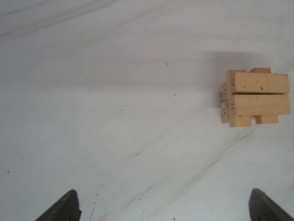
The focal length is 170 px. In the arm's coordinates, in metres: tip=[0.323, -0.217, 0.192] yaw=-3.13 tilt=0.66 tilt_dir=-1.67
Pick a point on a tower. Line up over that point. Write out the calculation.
Tower: at (259, 97)
Going straight down, the gripper lands at: (153, 159)
Gap right in the image ≈ 0.135 m
Gap up in the image ≈ 0.078 m
Image right, in the arm's axes = (cos(yaw), sin(yaw)) = (cos(-3.13), sin(-3.13)) = (-1.000, -0.012)
Image up, in the arm's axes = (-sin(yaw), cos(yaw)) = (0.012, -1.000)
Move = gap right * image right + gap up * image up = 0.135 * (-1.000, -0.012) + 0.078 * (0.012, -1.000) = (-0.134, -0.080) m
Target = tip + move = (0.323, -0.217) + (-0.134, -0.080) = (0.189, -0.297) m
Distance to move = sqrt((-0.134)^2 + (-0.080)^2) = 0.156 m
Lined up already (within 0.02 m)? 0.156 >= 0.02, so no
